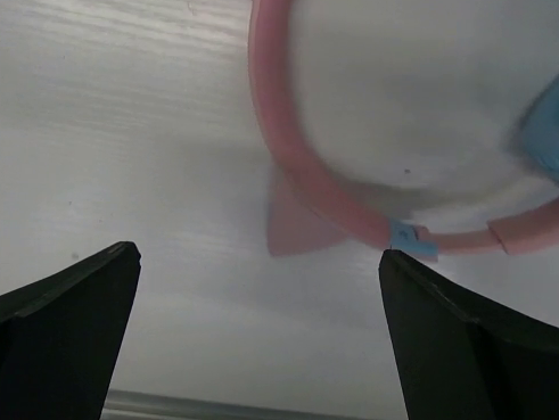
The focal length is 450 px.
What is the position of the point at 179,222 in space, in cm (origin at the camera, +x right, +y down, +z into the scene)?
(-5.2, 0.6, 23.3)

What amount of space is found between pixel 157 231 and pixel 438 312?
0.166m

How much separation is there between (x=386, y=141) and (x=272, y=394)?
0.163 m

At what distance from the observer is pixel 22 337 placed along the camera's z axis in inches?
3.31

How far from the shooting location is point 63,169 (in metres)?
0.222

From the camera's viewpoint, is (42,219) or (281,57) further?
(42,219)

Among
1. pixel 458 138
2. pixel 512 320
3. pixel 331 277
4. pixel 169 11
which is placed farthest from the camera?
pixel 331 277

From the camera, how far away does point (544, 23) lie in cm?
20.7

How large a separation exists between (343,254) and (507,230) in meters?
0.080

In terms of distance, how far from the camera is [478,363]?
8.2cm

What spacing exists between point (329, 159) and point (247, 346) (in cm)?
11.8

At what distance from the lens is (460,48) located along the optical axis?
21.0 cm

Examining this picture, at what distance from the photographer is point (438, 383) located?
102 mm

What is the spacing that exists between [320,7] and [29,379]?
18.3 centimetres

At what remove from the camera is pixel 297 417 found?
0.906ft

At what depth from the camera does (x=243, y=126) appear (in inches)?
8.60

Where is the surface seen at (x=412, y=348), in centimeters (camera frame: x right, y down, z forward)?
(3.6, 3.7, 12.0)

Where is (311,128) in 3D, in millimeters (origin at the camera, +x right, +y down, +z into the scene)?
(16, -40, 220)

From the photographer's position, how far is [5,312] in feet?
0.283

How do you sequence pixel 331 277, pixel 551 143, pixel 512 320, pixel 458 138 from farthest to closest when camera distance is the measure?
pixel 331 277, pixel 458 138, pixel 551 143, pixel 512 320

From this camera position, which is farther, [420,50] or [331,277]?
[331,277]

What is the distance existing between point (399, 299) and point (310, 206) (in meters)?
0.089

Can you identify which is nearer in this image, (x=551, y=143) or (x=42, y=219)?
(x=551, y=143)
